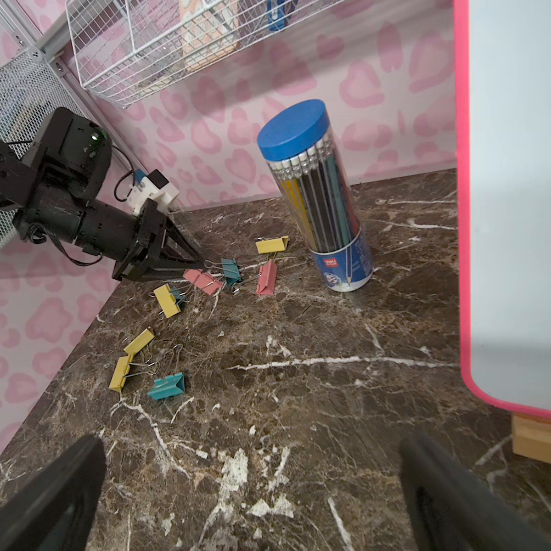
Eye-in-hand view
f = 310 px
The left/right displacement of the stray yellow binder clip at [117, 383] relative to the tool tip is 205 mm to the left.
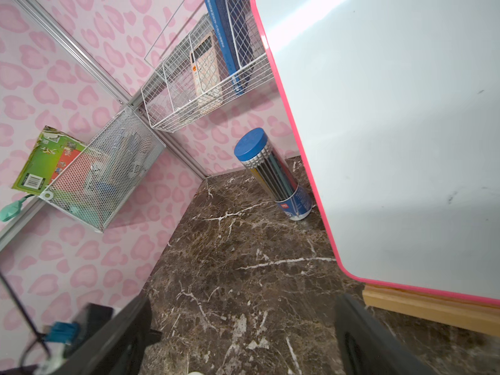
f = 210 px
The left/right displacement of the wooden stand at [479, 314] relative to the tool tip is 223 mm to the right.
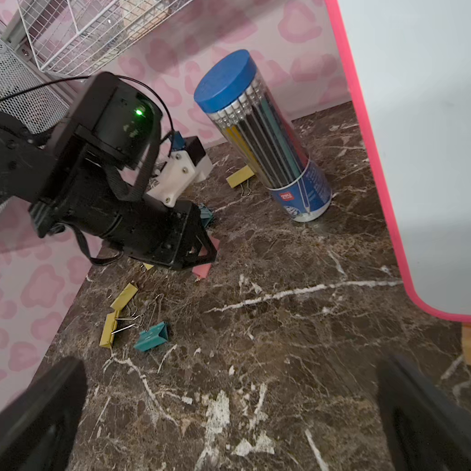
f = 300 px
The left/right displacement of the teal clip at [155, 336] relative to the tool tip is 103 mm to the left.
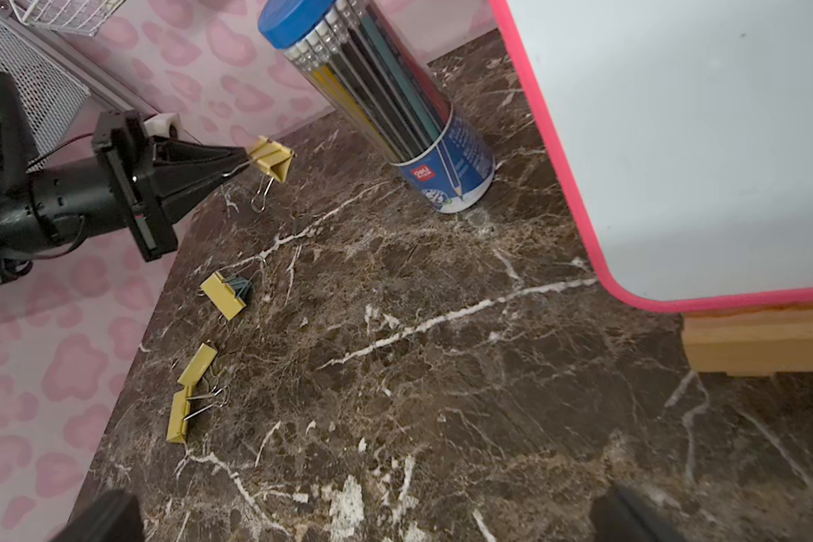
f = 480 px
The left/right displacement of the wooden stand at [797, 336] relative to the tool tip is 162 mm to the right.
